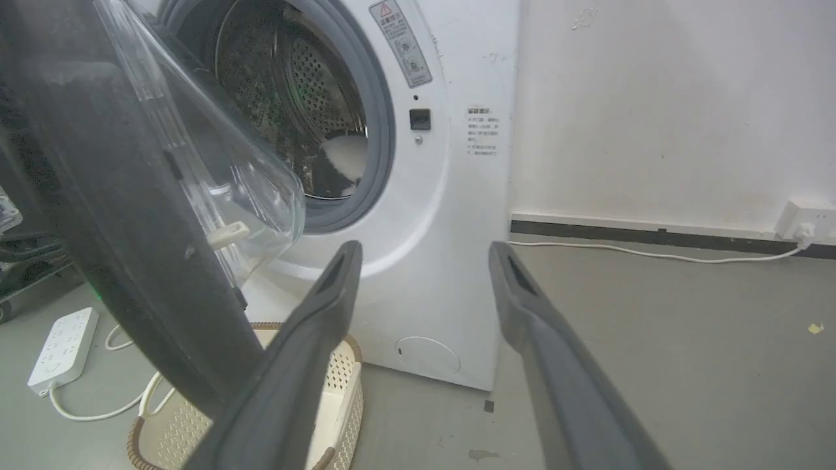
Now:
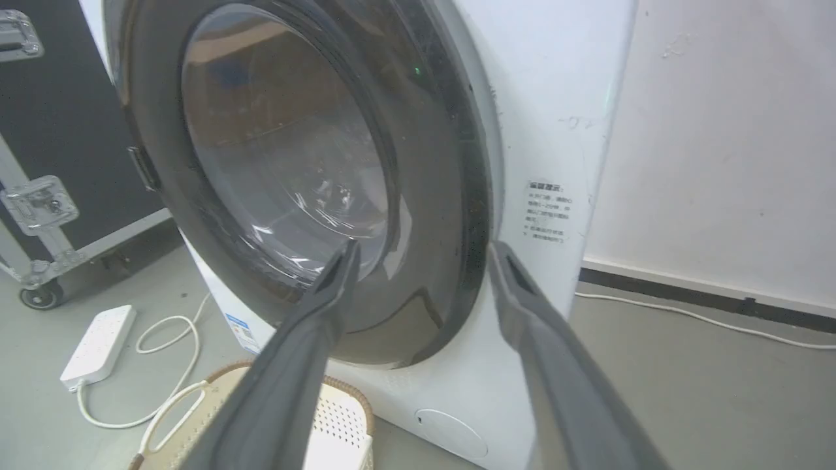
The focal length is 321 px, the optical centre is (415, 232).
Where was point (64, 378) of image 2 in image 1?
[32, 383]
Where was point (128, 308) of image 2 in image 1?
[89, 311]
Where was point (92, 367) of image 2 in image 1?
[61, 369]
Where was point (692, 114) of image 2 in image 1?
[600, 76]
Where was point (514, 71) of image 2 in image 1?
[448, 22]
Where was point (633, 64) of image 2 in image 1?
[550, 36]
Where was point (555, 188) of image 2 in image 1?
[486, 111]
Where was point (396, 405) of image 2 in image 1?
[377, 343]
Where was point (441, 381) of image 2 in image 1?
[415, 305]
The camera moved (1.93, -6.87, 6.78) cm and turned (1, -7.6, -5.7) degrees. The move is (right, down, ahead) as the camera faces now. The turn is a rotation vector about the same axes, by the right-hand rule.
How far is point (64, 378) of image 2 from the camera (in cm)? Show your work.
Same point in image 1: (32, 383)
Lens distortion: too large to triangulate
Depth by eye ≈ 66.3 cm
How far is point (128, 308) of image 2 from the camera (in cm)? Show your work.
Same point in image 1: (89, 311)
Lens distortion: too large to triangulate
Depth by eye ≈ 85.9 cm
